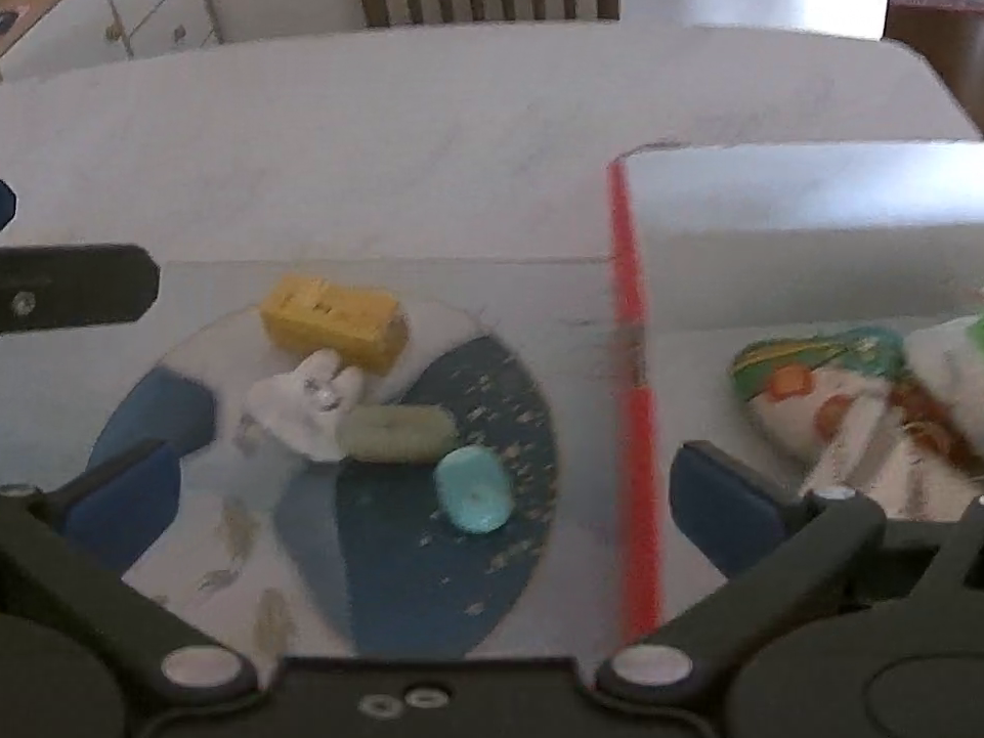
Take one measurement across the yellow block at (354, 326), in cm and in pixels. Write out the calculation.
Physical span ≈ 8.0 cm
Endpoints: (261, 302), (408, 340)
Span in the image = √((408 - 261)² + (340 - 302)²) = 152 px
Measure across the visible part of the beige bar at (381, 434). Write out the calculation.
Physical span ≈ 5.5 cm
Endpoints: (338, 434), (458, 434)
Span in the image = 458 - 338 = 120 px
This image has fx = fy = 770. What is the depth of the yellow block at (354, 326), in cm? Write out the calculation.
Depth = focal length × physical span / span in the image = 770 × 8.0 / 152 = 40.5 cm
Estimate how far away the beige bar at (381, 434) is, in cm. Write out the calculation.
Depth = focal length × physical span / span in the image = 770 × 5.5 / 120 = 35.3 cm
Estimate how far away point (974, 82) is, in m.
1.760
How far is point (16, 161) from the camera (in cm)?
63.9
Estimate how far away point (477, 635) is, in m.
0.282
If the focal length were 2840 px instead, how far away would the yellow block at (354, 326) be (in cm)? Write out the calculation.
Depth = focal length × physical span / span in the image = 2840 × 8.0 / 152 = 149.5 cm
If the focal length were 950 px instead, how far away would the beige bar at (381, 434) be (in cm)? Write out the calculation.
Depth = focal length × physical span / span in the image = 950 × 5.5 / 120 = 43.5 cm
